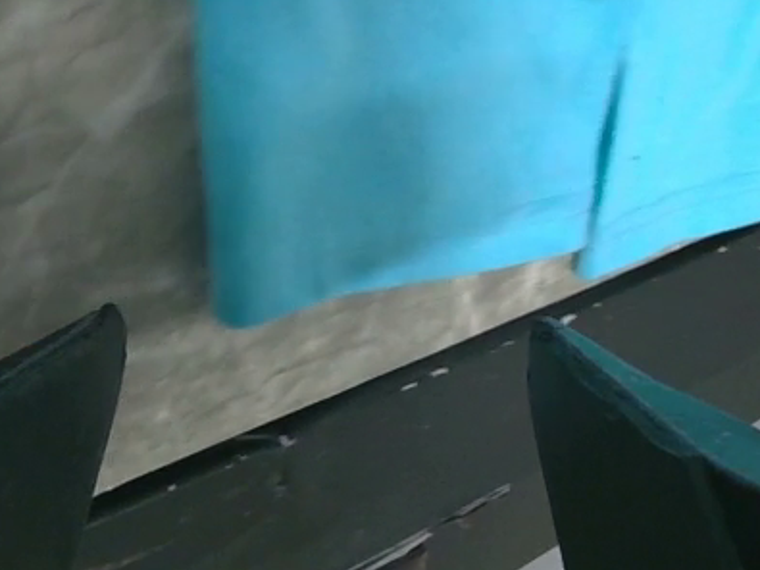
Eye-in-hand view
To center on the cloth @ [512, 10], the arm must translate right.
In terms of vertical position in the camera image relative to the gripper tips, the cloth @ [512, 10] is further up.
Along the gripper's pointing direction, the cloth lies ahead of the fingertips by 8cm.
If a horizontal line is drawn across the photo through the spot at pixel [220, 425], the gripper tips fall above it.
